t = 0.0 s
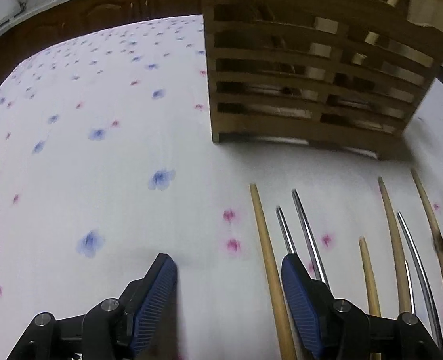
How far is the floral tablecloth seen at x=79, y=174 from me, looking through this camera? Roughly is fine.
Approximately 15 cm.
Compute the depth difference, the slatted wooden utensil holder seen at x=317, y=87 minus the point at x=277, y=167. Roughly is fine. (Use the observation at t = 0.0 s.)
Approximately -3 cm.
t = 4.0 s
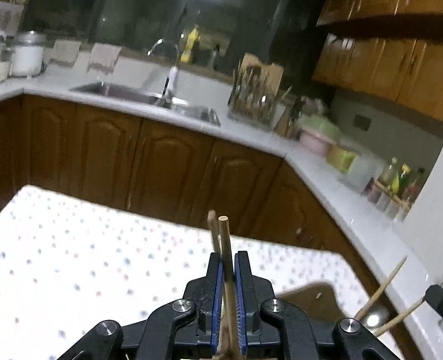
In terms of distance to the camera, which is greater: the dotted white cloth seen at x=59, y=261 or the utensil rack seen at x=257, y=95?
The utensil rack.
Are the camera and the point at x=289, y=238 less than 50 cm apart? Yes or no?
No.
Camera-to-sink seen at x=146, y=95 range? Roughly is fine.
Approximately 139 cm.
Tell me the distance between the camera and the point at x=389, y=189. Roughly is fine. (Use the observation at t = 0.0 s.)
Approximately 15 cm.
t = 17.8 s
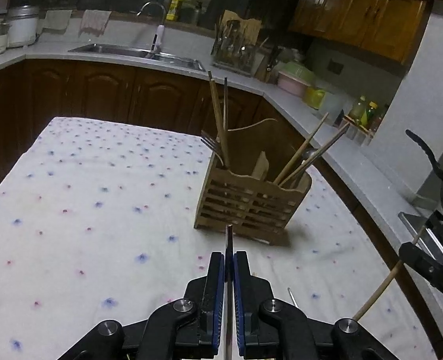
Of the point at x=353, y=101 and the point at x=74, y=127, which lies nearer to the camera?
The point at x=74, y=127.
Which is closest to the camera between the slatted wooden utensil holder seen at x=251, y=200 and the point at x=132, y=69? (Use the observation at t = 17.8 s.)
The slatted wooden utensil holder seen at x=251, y=200.
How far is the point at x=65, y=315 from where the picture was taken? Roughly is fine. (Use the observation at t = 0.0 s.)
Approximately 10 cm.
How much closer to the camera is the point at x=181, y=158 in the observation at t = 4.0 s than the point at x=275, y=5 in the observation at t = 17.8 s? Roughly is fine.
43 cm.
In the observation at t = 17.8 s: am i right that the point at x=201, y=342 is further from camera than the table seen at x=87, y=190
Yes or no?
No.
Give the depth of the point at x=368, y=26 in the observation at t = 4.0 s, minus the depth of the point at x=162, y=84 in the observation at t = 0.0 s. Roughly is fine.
77 cm.
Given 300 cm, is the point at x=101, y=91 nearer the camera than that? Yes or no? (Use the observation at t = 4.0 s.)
Yes.
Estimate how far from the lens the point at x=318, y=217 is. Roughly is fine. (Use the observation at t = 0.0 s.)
Approximately 14 cm.
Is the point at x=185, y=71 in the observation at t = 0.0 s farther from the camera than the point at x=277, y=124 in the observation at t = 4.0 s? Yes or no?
No.
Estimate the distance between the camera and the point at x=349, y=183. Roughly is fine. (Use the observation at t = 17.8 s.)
Approximately 65 cm.
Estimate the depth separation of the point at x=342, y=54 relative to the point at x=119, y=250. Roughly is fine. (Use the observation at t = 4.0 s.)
Approximately 91 cm.
